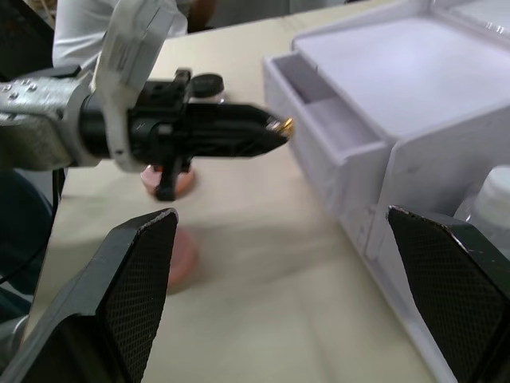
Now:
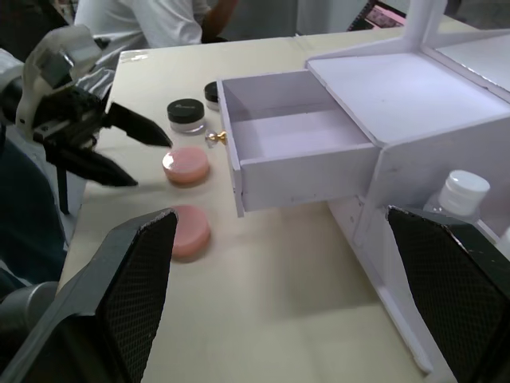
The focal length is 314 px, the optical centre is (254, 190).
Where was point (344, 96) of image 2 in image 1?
[340, 79]
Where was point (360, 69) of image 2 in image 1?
[358, 44]
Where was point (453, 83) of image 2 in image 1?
[476, 49]
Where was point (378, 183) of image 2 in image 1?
[391, 189]
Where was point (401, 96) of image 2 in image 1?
[412, 73]
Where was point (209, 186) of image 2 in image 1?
[196, 196]
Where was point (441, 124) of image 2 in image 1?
[469, 106]
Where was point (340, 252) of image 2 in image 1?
[351, 267]
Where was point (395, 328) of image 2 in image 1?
[425, 363]
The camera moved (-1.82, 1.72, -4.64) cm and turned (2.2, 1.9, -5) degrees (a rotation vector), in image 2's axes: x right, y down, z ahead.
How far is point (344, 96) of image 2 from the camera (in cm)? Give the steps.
Match in image 1: (340, 79)
Lens distortion: small
Corrected for the turn = (340, 79) rotated by (-2.2, -1.9, 5) degrees = (337, 101)
Parallax in x = 337 - 344 = -7 px, too small to triangulate
Estimated depth ≈ 26.0 cm
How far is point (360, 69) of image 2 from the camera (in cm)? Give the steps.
Match in image 1: (358, 44)
Lens distortion: small
Corrected for the turn = (358, 44) rotated by (-2.2, -1.9, 5) degrees = (356, 69)
Parallax in x = 356 - 360 = -4 px, too small to triangulate
Estimated depth ≈ 29.8 cm
